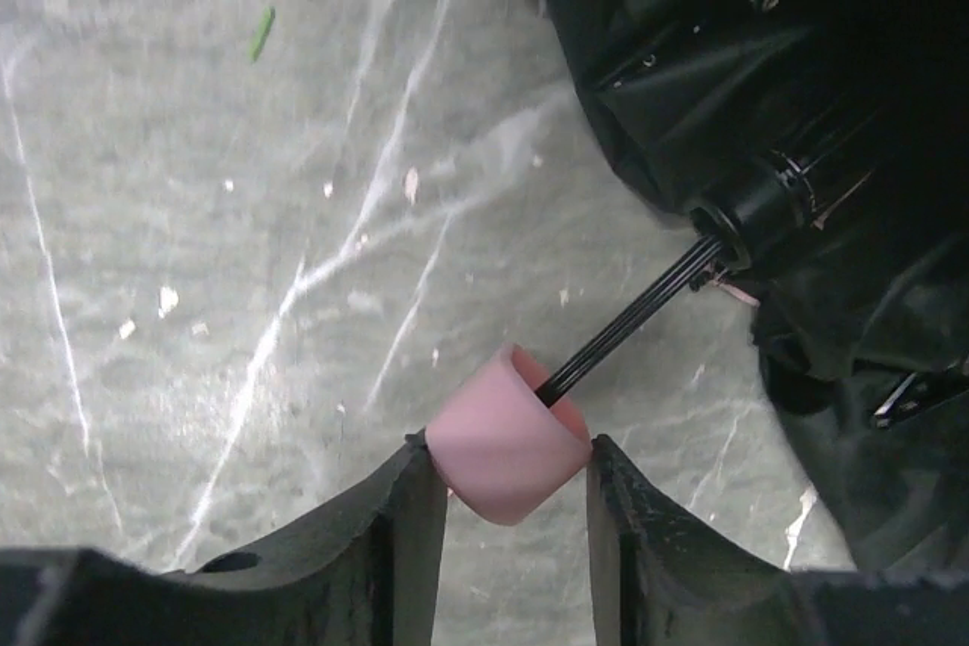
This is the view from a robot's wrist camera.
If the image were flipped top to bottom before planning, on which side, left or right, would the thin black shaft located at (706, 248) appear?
right
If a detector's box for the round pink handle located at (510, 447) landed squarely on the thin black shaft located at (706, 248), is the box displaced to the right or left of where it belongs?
right
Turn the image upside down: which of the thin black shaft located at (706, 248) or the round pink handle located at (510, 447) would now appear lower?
the thin black shaft
